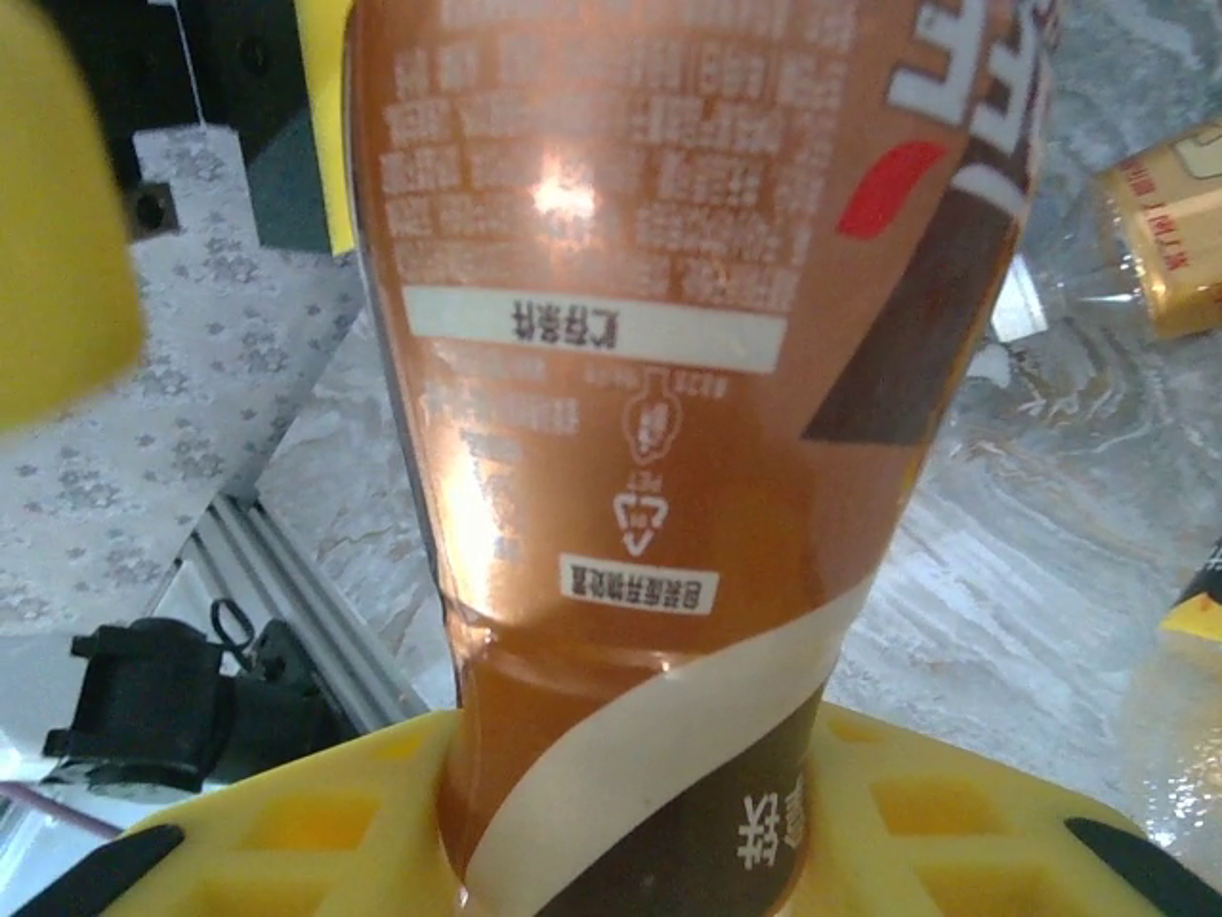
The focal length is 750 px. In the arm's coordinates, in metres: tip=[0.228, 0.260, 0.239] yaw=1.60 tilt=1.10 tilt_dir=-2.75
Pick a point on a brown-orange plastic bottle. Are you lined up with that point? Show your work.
Brown-orange plastic bottle: pixel (669, 383)
Going straight down, the gripper lands at: (1004, 834)
Offset right in the image ≈ 0.036 m (measured parallel to the ground, though from here the point appears left of the landing spot)
Offset up in the image ≈ 0.013 m
Image right, in the arm's axes = (cos(yaw), sin(yaw)) = (cos(1.60), sin(1.60)) = (-0.029, 1.000)
Image up, in the arm's axes = (-sin(yaw), cos(yaw)) = (-1.000, -0.029)
Move = offset right · image right + offset up · image up = 0.036 · (-0.029, 1.000) + 0.013 · (-1.000, -0.029) = (-0.014, 0.036) m
Goal = tip + move = (0.228, 0.260) + (-0.014, 0.036) = (0.214, 0.296) m
Distance to move = √((-0.014)² + 0.036²) = 0.039 m
Lined up (within 0.02 m)? 0.039 ≥ 0.02, so no
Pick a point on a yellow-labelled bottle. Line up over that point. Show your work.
Yellow-labelled bottle: pixel (1165, 230)
Going straight down, the gripper lands at: (1004, 834)
Offset right in the image ≈ 0.105 m
Offset up in the image ≈ 0.160 m
Image right, in the arm's axes = (cos(yaw), sin(yaw)) = (cos(1.60), sin(1.60)) = (-0.029, 1.000)
Image up, in the arm's axes = (-sin(yaw), cos(yaw)) = (-1.000, -0.029)
Move = offset right · image right + offset up · image up = 0.105 · (-0.029, 1.000) + 0.160 · (-1.000, -0.029) = (-0.163, 0.100) m
Goal = tip + move = (0.228, 0.260) + (-0.163, 0.100) = (0.065, 0.360) m
Distance to move = √((-0.163)² + 0.100²) = 0.191 m
Lined up before the move (within 0.02 m)? 0.191 ≥ 0.02, so no
